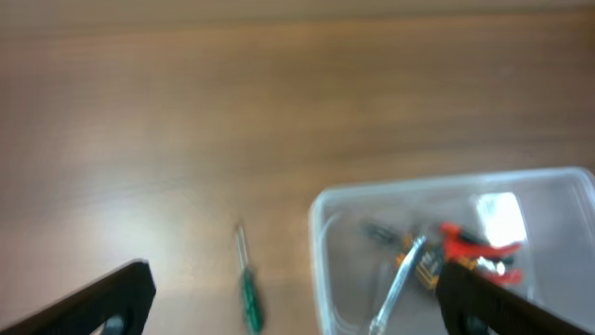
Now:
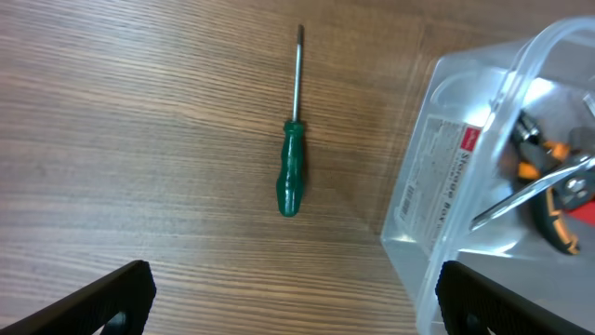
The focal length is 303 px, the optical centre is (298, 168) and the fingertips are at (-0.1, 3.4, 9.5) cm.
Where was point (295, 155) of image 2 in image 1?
[248, 290]
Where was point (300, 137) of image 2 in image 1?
[250, 278]
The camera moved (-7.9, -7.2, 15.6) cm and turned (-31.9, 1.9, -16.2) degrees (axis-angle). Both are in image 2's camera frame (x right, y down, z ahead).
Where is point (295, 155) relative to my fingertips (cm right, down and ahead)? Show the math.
Same point in image 1: (248, 290)
Lens distortion: small
With the camera's turn undone = (248, 290) rotated by (31.9, -1.9, 16.2) degrees = (233, 98)
Parallax in x = 233 - 295 = -62 px
Pixels from centre = 233 - 298 = -65 px
Depth = (focal length × move right - pixels from centre × move ahead) / parallax = (303 × (-7.9) - (-65) × 15.6) / (-62) = (-2393.7 - (-1014)) / (-62) = -1379.7 / (-62) = 22.3 cm
Right of the camera = (x - centre x) × depth / focal length = (295 - 298) × 22.3 / 303 = -0.2 cm
Down from the camera = (y - centre y) × depth / focal length = (155 - 168) × 22.3 / 303 = -1.0 cm
From the fingertips = (right, down, depth) - fingertips = (-0.2, -1.0, 22.3) - (-0.1, 3.4, 9.5) = (-0.1, -4.4, 12.8) cm
Between the fingers? no
